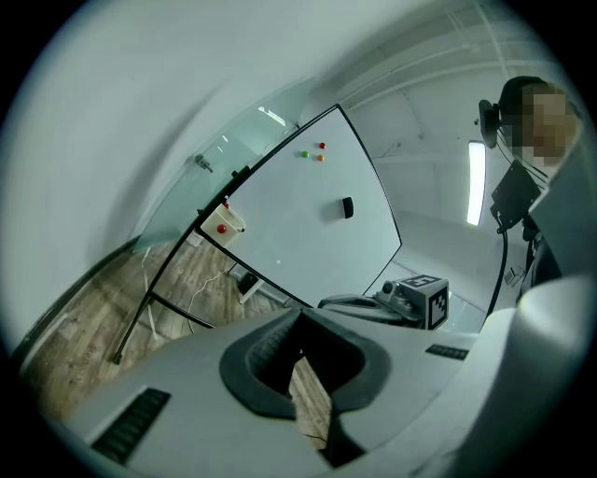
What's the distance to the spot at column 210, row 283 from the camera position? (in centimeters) 148.0
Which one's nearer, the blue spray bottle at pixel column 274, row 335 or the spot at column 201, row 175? not in frame
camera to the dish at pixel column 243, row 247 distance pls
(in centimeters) dish not found
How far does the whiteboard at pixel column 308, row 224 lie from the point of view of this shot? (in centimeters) 67.7
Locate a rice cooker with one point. not in frame
